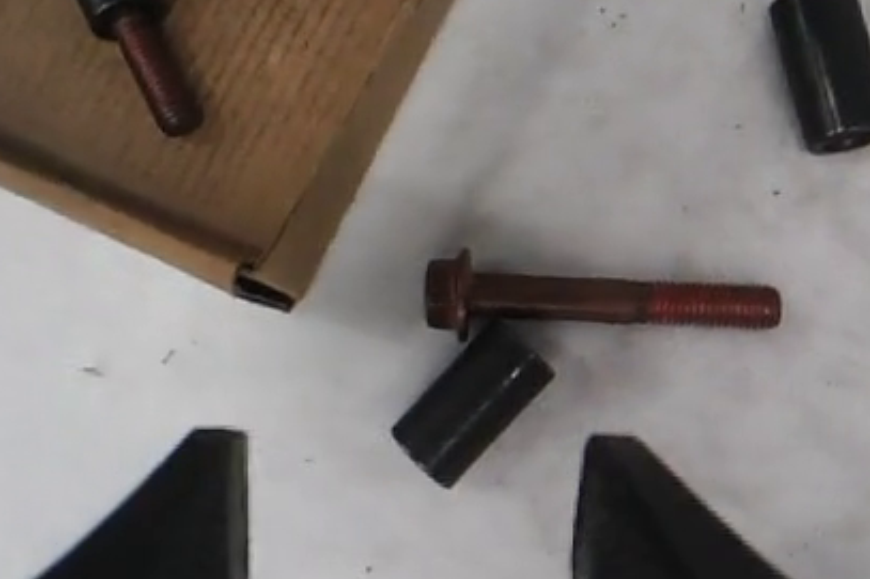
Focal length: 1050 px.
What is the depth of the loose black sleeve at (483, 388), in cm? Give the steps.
True size ~ 3.4 cm
Opposite edges: (415, 461), (527, 343)
Size in pixels = sqrt((527 - 415)**2 + (461 - 343)**2) = 163 px
Distance = focal length * true size / size in pixels = 1050 * 3.4 / 163 = 21.9 cm
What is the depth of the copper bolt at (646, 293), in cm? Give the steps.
True size ~ 7.5 cm
Opposite edges: (424, 293), (779, 293)
Size in pixels = 779 - 424 = 355 px
Distance = focal length * true size / size in pixels = 1050 * 7.5 / 355 = 22.2 cm
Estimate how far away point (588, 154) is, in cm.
24.2
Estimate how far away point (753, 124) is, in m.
0.236
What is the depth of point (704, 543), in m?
0.090
